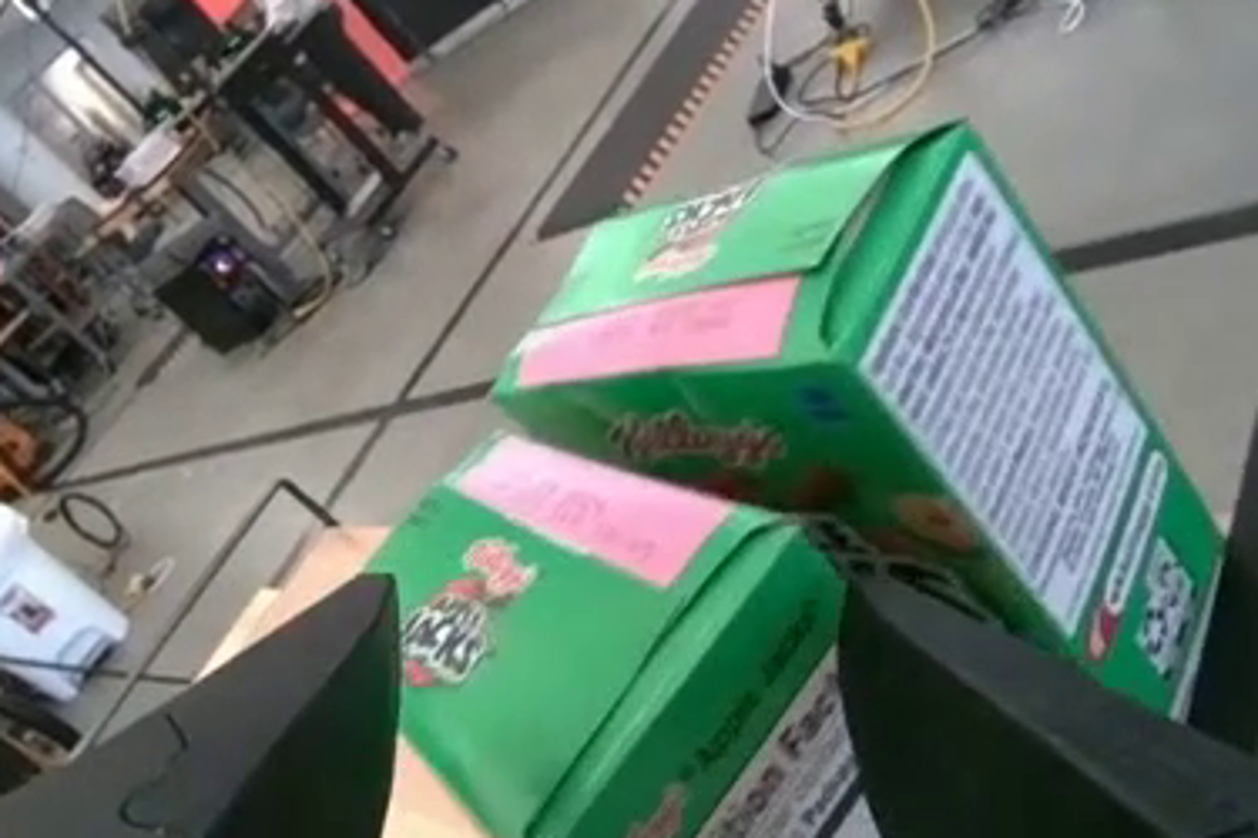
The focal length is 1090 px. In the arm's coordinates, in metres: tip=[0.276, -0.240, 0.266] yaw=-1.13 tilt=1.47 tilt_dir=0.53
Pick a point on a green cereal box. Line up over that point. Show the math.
Green cereal box: pixel (816, 343)
Where the gripper would land: (666, 657)
Error right in the picture ≈ 0.029 m
Error up in the picture ≈ 0.029 m
Picture right, in the arm's axes = (cos(yaw), sin(yaw)) = (cos(-1.13), sin(-1.13)) = (0.427, -0.904)
Picture up, in the arm's axes = (-sin(yaw), cos(yaw)) = (0.904, 0.427)
Move = error right * picture right + error up * picture up = 0.029 * (0.427, -0.904) + 0.029 * (0.904, 0.427) = (0.039, -0.014) m
Goal = tip + move = (0.276, -0.240) + (0.039, -0.014) = (0.315, -0.254) m
Length of the move = sqrt(0.039^2 + (-0.014)^2) = 0.041 m
Already lined up (within 0.02 m)? 0.041 >= 0.02, so no
